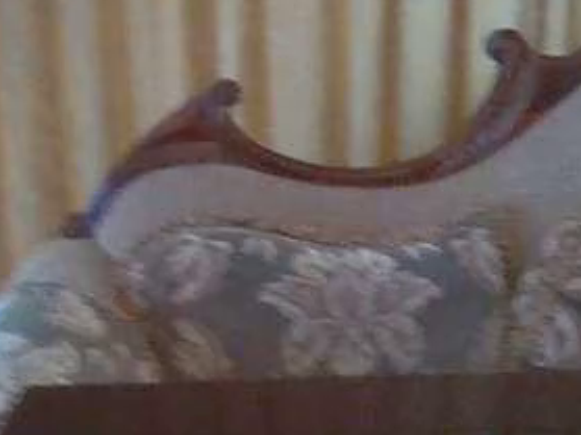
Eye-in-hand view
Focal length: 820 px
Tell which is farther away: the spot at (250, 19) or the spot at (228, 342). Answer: spot at (250, 19)
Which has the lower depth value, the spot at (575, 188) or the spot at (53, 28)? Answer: spot at (575, 188)
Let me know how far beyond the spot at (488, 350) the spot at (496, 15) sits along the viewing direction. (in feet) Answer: 2.1
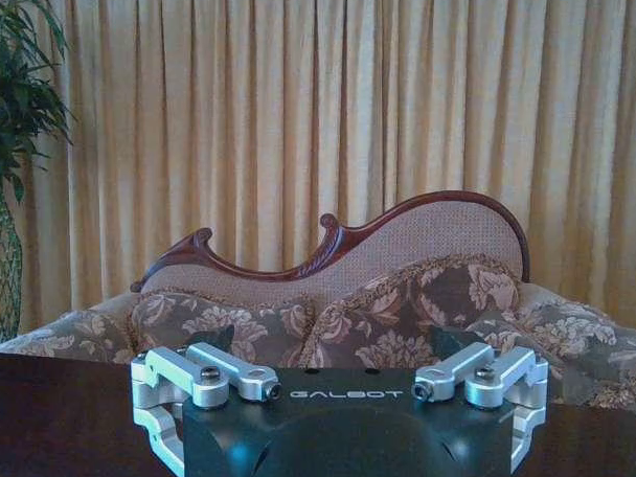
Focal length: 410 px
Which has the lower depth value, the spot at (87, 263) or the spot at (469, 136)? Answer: spot at (469, 136)
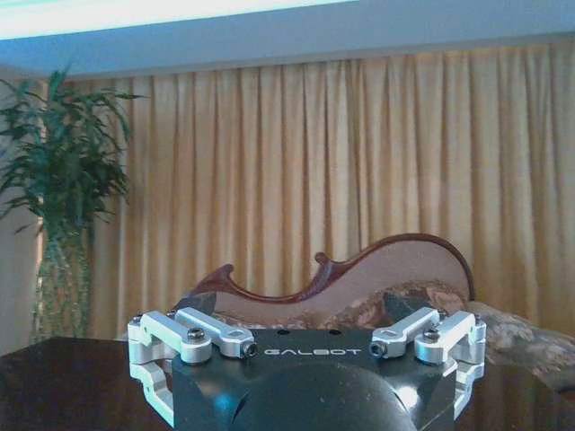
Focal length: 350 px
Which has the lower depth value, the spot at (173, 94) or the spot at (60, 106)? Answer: spot at (60, 106)
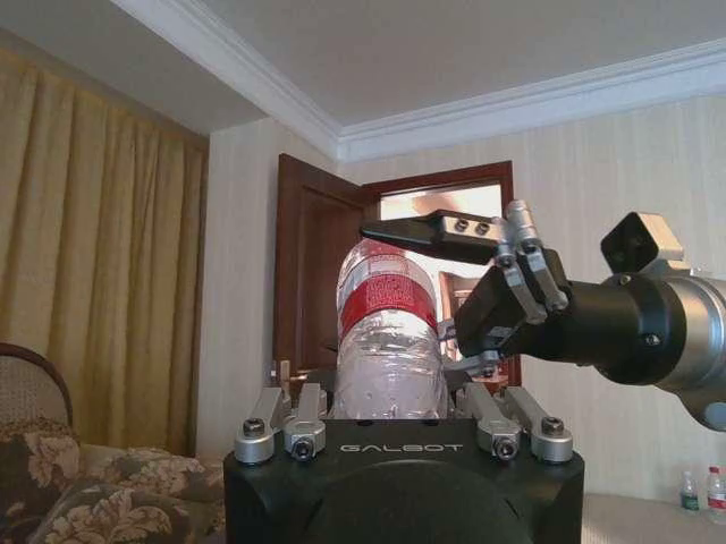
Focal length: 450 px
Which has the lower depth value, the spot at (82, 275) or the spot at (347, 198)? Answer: spot at (82, 275)
